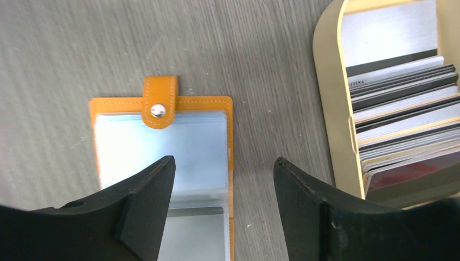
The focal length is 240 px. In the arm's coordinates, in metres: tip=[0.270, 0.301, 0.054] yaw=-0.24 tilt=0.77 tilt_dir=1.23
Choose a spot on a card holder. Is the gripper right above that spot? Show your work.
Card holder: at (155, 125)
Spot straight below the gripper: (219, 152)
Gap right in the picture ≈ -0.043 m
Gap up in the picture ≈ 0.023 m
Picture right, in the arm's axes = (cos(yaw), sin(yaw)) = (cos(-0.24), sin(-0.24)) = (0.971, -0.238)
Picture up, in the arm's axes = (-sin(yaw), cos(yaw)) = (0.238, 0.971)
Move = gap right × picture right + gap up × picture up = -0.043 × (0.971, -0.238) + 0.023 × (0.238, 0.971) = (-0.036, 0.033) m
Target = tip + move = (0.270, 0.301) + (-0.036, 0.033) = (0.234, 0.334) m
Distance to move = √((-0.036)² + 0.033²) = 0.049 m
Lined up (within 0.02 m)? 0.049 ≥ 0.02, so no
